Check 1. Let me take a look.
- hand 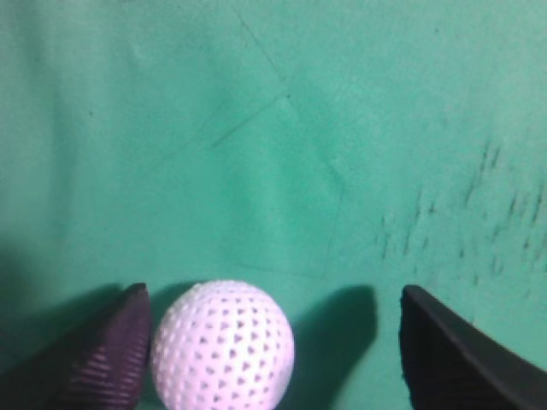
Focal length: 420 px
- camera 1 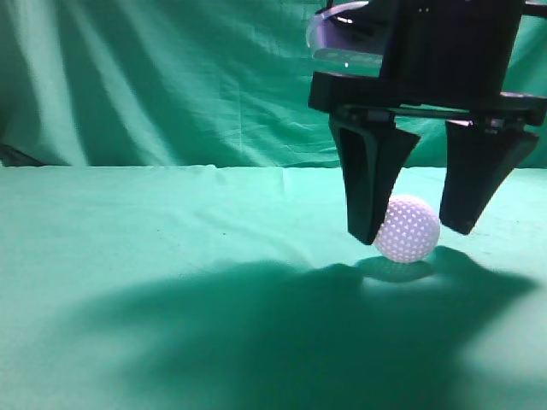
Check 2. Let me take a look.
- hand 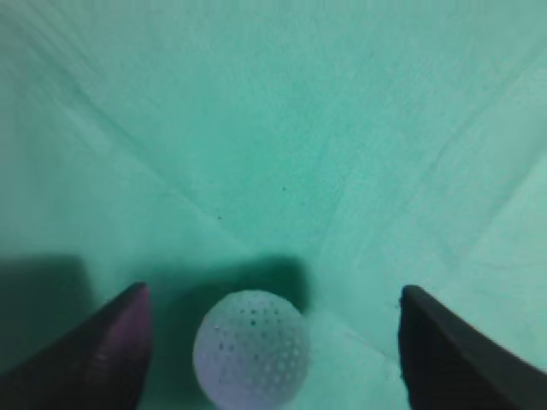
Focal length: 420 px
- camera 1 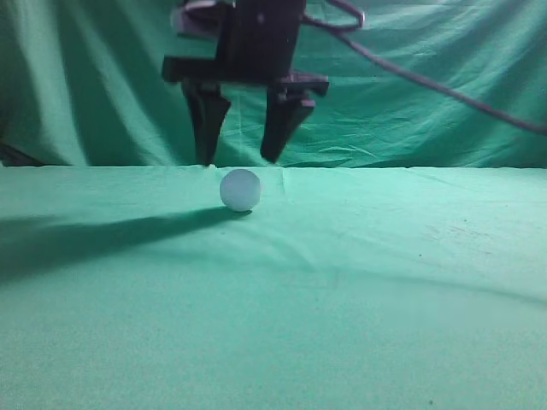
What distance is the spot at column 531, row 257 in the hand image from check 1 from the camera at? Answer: 141mm, roughly.
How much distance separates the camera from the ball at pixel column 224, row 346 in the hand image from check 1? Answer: 110mm or so.
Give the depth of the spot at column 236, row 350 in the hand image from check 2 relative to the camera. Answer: 142mm, roughly.
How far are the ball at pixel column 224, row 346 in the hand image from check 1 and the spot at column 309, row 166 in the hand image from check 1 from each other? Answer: It comes to 62mm.
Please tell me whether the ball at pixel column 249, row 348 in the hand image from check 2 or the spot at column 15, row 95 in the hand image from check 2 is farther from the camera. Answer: I'd go with the spot at column 15, row 95 in the hand image from check 2.
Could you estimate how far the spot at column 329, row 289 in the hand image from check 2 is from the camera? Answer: 175mm, roughly.
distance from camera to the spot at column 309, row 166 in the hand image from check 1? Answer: Roughly 140mm.
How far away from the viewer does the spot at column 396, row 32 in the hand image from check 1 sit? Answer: That's 133mm.
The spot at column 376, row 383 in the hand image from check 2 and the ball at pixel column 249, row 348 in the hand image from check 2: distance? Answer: Just about 67mm.
